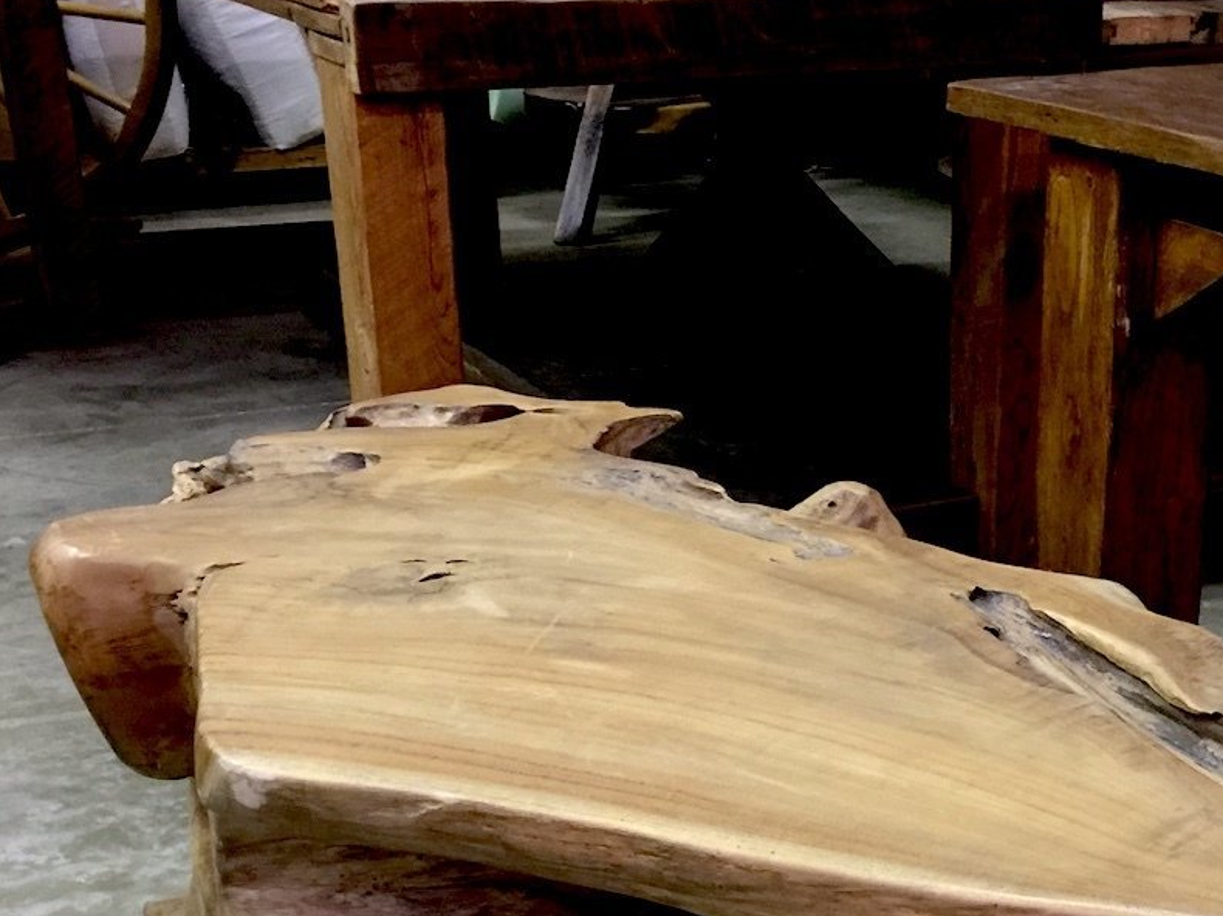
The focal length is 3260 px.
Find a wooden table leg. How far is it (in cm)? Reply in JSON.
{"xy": [1113, 396], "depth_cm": 399.2}
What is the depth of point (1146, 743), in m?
2.82
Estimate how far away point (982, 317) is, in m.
4.90
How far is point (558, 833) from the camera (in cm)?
274.2
